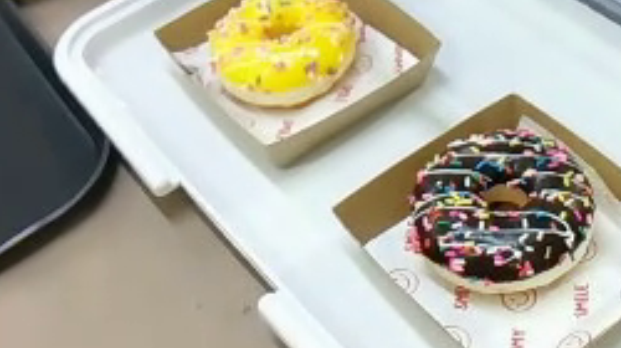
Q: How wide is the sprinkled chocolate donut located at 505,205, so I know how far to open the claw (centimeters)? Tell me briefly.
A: Roughly 9.0 cm.
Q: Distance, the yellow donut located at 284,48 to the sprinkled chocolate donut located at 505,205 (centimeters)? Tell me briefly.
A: About 17.9 cm, straight-line.
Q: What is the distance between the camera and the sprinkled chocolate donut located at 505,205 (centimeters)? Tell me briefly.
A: About 44.1 cm.
